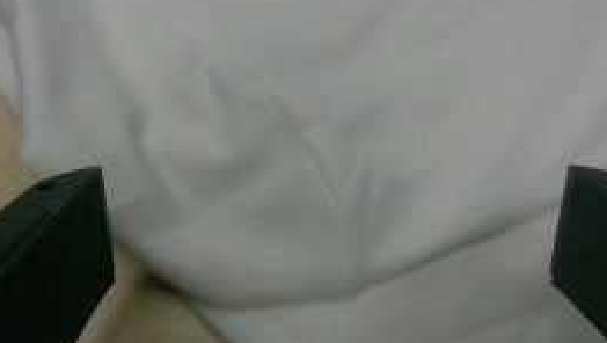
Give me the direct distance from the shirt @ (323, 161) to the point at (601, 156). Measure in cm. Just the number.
8.7
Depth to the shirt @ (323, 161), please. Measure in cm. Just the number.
14.6
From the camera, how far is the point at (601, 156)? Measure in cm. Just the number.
15.7
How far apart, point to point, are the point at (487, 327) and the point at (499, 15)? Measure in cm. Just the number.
10.6
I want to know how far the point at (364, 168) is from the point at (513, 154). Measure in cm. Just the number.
4.6
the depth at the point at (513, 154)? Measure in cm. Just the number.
15.3
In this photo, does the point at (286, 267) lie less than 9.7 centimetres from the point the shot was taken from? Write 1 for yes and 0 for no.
0
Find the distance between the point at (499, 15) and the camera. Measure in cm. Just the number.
17.5
